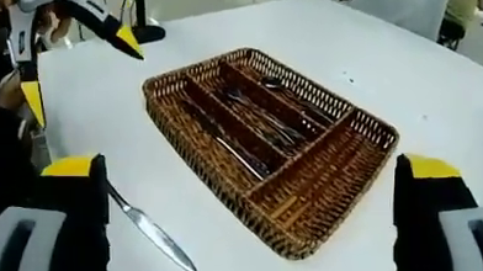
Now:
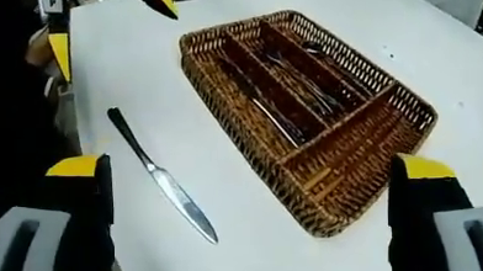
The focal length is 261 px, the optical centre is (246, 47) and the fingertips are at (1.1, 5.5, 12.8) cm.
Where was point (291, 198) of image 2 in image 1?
[260, 227]
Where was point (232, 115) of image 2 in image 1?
[197, 155]
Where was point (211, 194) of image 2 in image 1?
[185, 229]
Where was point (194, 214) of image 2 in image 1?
[172, 248]
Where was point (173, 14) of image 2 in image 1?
[138, 54]
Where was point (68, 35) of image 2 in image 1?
[38, 82]
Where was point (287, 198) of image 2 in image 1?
[257, 227]
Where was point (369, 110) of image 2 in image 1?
[330, 137]
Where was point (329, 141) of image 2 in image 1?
[292, 171]
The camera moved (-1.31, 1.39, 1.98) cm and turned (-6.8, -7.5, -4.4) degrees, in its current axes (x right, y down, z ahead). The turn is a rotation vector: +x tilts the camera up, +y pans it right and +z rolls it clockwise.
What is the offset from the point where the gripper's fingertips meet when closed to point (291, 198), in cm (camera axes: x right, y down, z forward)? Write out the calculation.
In image 1: (260, 227)
Lens distortion: too large to triangulate
Depth by eye ≈ 23.1 cm
Right of the camera ≈ 4.6 cm
Down from the camera ≈ 15.5 cm
Offset = (right, down, depth) - fingertips = (4.6, 15.5, 23.1) - (1.1, 5.5, 12.8) = (3.5, 10.0, 10.3) cm
Would closing now pinch that exact spot? no
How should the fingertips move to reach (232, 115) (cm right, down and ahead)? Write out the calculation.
In image 1: (197, 155)
Lens distortion: small
With the camera's turn undone = (197, 155) rotated by (6.8, 7.5, 4.4) degrees = (226, 116)
Shift in x = 226 - 232 = -6 px, too small to triangulate
Depth by eye ≈ 29.8 cm
Right of the camera ≈ -1.7 cm
Down from the camera ≈ 8.0 cm
Offset = (right, down, depth) - fingertips = (-1.7, 8.0, 29.8) - (1.1, 5.5, 12.8) = (-2.8, 2.5, 17.0) cm
Would closing now pinch that exact spot? no
